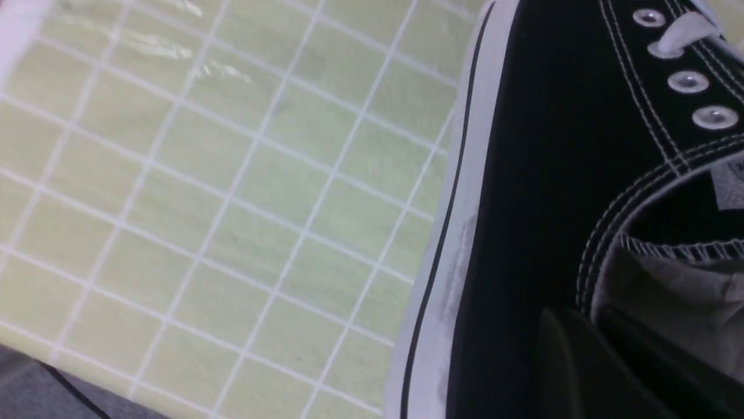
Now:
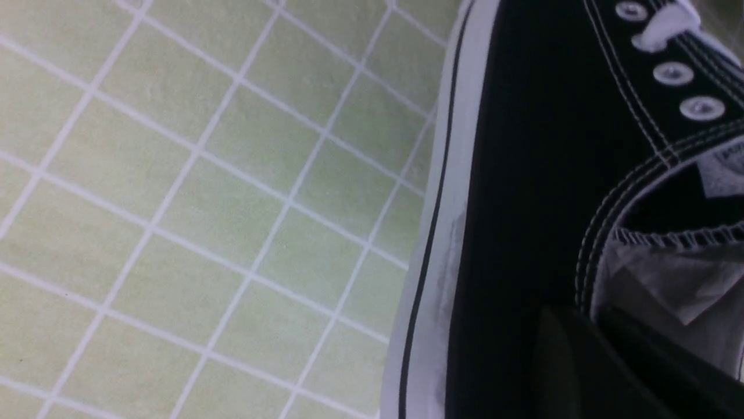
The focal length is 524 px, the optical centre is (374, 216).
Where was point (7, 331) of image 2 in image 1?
[290, 341]
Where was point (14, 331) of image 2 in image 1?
[295, 341]
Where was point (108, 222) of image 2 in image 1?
[348, 265]
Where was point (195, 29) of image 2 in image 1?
[401, 113]
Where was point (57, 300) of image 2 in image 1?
[319, 320]
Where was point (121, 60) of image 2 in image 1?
[351, 146]
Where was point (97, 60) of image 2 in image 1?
[335, 148]
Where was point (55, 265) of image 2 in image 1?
[317, 296]
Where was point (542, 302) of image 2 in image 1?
on the gripper
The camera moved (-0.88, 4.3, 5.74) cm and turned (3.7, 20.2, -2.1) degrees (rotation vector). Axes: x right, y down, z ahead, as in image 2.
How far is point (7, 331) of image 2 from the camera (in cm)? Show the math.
Match in image 1: (290, 341)
Lens distortion: small
Corrected for the turn = (290, 341) rotated by (-3.7, -20.2, 2.1) degrees = (70, 390)
Parallax in x = 70 − 7 = 63 px
Pixels from centre = 70 − 374 = -304 px
Depth = (focal length × move right − pixels from centre × move ahead) / parallax = (524 × (-0.88) − (-304) × 5.74) / 63 = (-461.12 − (-1744.96)) / 63 = 1283.84 / 63 = 20.4 cm
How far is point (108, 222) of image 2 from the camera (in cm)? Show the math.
Match in image 1: (348, 265)
Lens distortion: small
Corrected for the turn = (348, 265) rotated by (-3.7, -20.2, 2.1) degrees = (147, 301)
Parallax in y = 301 − 222 = 79 px
Pixels from centre = 301 − 216 = 85 px
Depth = (focal length × move down − pixels from centre × move ahead) / parallax = (524 × 4.3 − 85 × 5.74) / 79 = (2253.2 − 487.9) / 79 = 1765.3 / 79 = 22.3 cm
